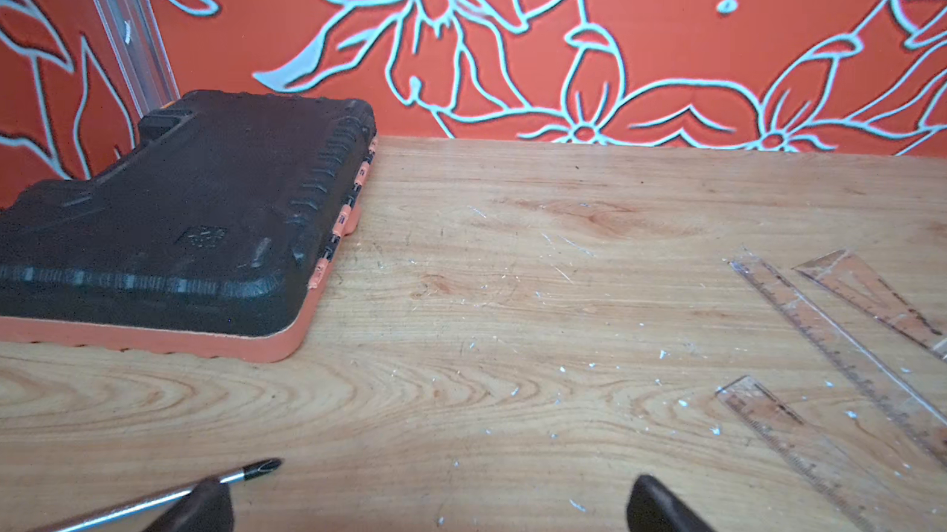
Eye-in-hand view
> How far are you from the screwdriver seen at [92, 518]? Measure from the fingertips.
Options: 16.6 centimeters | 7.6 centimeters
16.6 centimeters
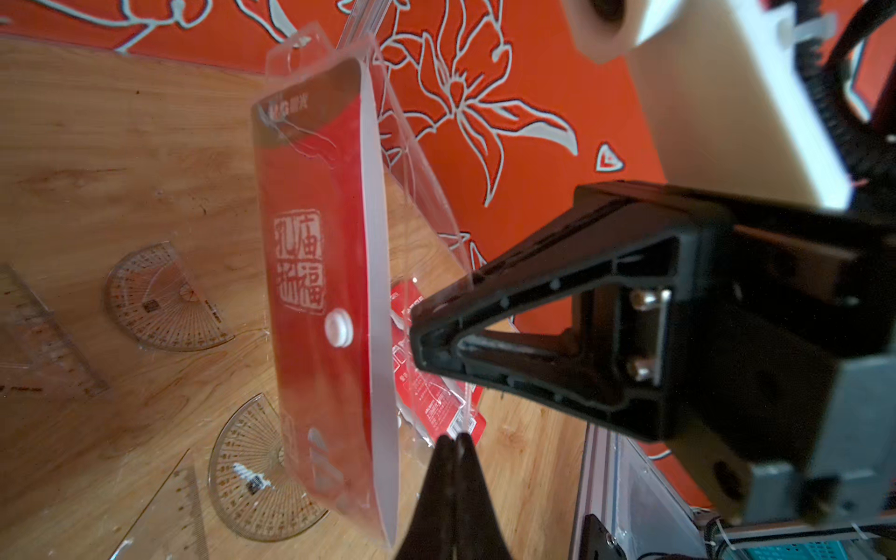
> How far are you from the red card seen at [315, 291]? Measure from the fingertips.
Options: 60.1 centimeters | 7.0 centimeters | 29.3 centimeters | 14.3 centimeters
7.0 centimeters
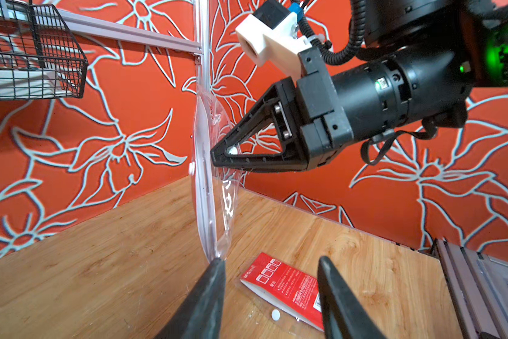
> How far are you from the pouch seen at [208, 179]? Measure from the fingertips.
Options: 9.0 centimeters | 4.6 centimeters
9.0 centimeters
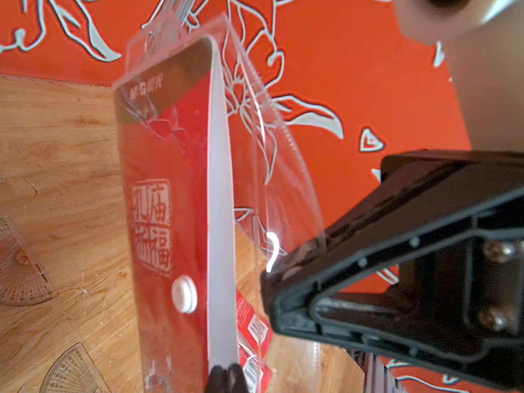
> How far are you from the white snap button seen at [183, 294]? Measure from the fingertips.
3.1 centimeters.
